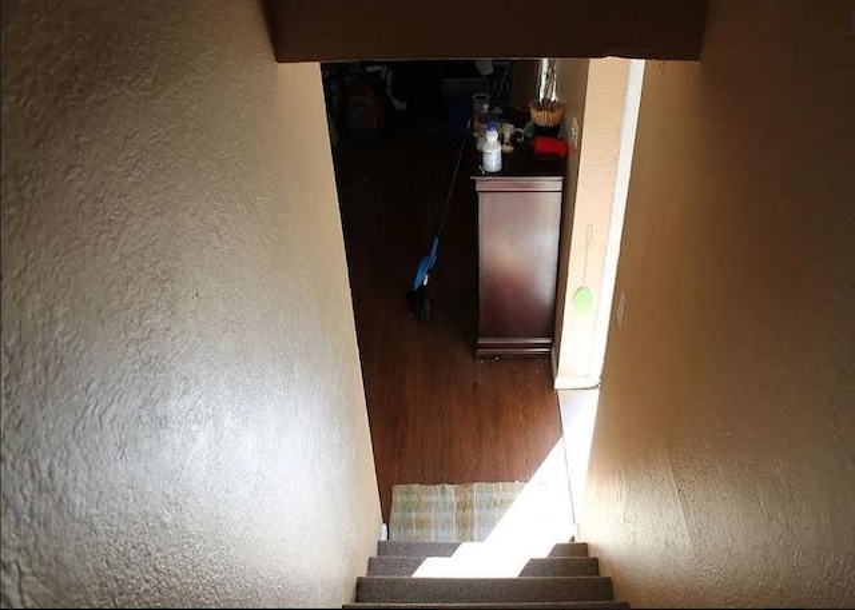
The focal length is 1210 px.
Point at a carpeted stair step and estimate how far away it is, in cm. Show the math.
Location: (484, 590)
Endpoints: (358, 590), (612, 590)
Size in pixels = 612 - 358 = 254 px
Physical size ≈ 94.6 cm
Distance = focal length * physical size / size in pixels = 1210 * 94.6 / 254 = 450.7 cm
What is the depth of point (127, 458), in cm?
284.3
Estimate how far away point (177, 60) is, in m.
3.061
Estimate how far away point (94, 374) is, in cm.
278.0
